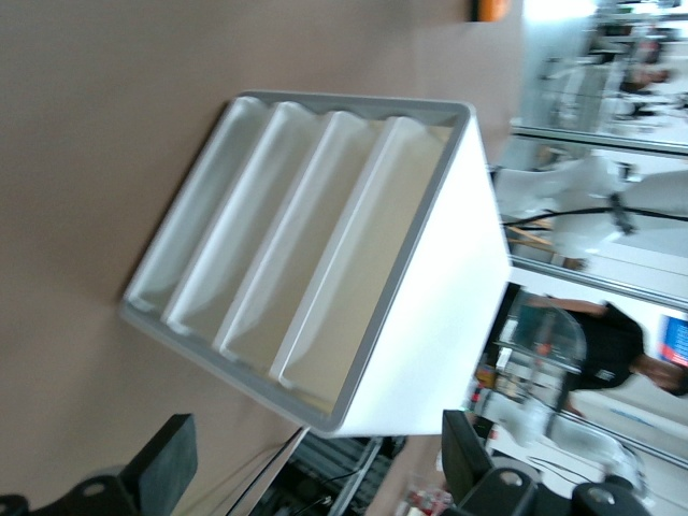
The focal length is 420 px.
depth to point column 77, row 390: 41.9 cm
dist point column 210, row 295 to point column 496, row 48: 111.0 cm
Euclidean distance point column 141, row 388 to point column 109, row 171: 25.0 cm
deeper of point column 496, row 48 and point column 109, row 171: point column 496, row 48
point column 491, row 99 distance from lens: 123.7 cm
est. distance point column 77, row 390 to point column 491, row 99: 124.4 cm
